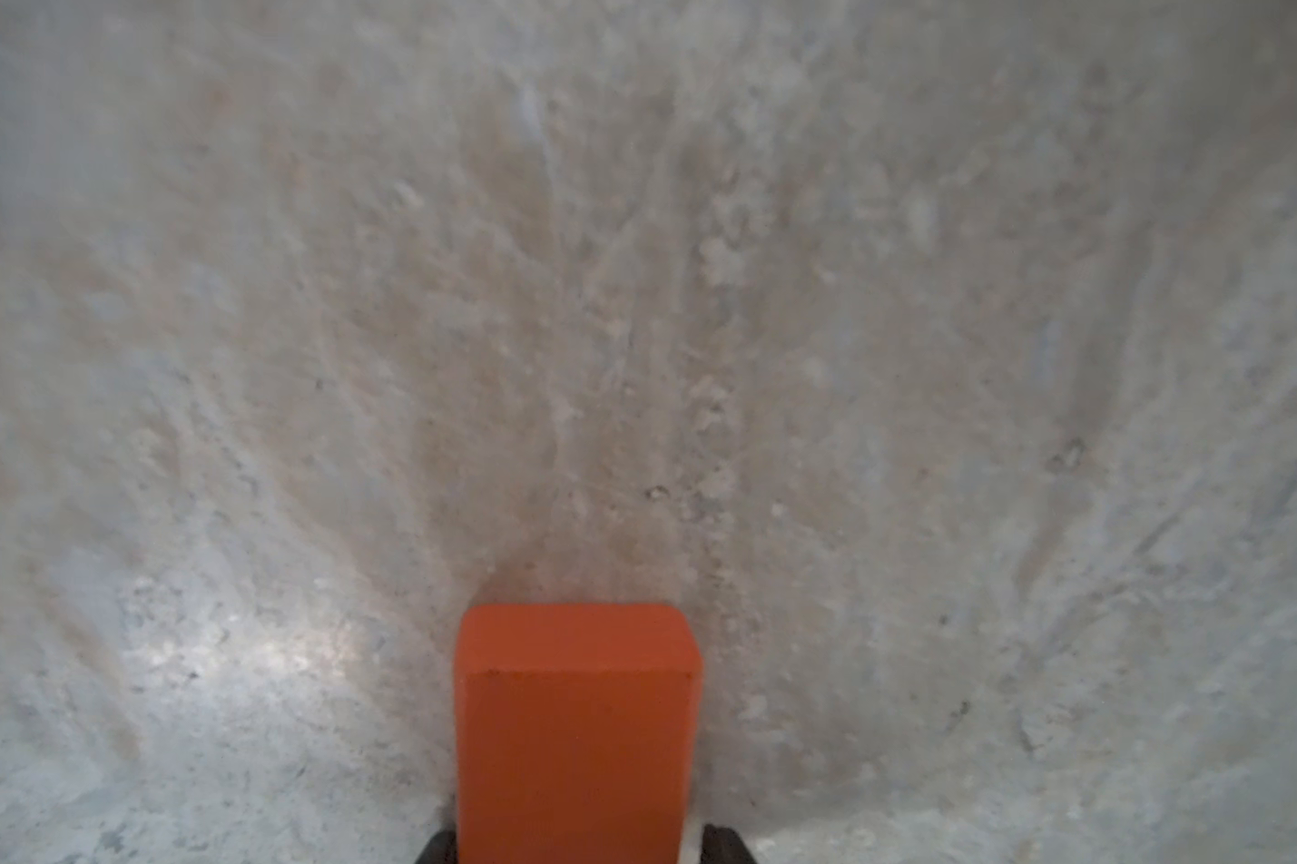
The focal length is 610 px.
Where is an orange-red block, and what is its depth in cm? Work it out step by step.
Location: (578, 682)
Opposite edges: (458, 812), (684, 812)
Size in the image = 684 - 458 = 226 px
True size ≈ 2.9 cm
Distance from the camera = focal length × true size / size in the image = 610 × 2.9 / 226 = 7.8 cm
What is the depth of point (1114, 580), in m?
0.091
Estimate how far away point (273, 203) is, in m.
0.066
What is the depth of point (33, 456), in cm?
7.3
